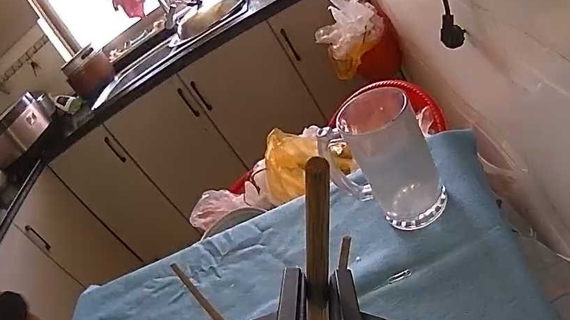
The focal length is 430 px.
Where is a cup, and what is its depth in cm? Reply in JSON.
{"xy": [385, 131], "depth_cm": 41.0}
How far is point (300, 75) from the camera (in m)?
1.491
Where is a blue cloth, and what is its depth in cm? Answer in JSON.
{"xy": [465, 305], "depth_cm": 38.4}
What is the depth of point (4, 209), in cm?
128.1
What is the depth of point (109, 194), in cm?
168.5
